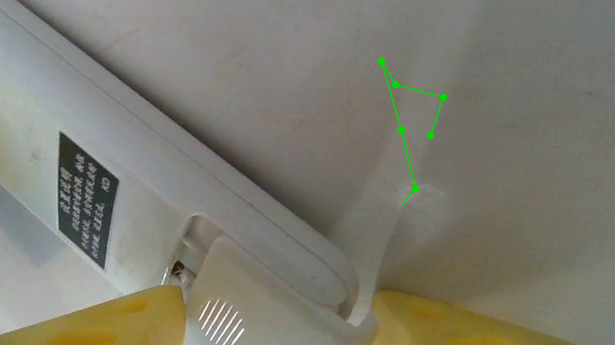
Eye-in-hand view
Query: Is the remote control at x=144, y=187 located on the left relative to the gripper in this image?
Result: yes
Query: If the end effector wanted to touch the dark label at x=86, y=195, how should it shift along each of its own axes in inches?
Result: Should be 1.7 inches left, 0.9 inches up and 0.3 inches forward.
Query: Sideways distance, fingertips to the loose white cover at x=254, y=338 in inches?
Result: I'd say 0.2 inches left.
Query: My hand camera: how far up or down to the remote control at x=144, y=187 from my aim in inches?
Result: 1.2 inches up in the wrist view.
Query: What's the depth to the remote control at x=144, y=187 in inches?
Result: Roughly 3.1 inches from the viewpoint.
